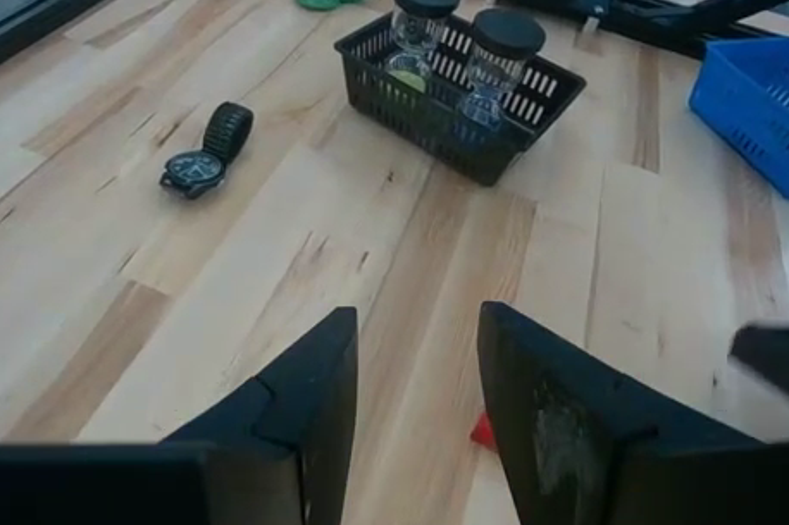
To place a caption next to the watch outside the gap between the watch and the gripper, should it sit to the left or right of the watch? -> Left.
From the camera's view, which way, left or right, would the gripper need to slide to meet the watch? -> Left.
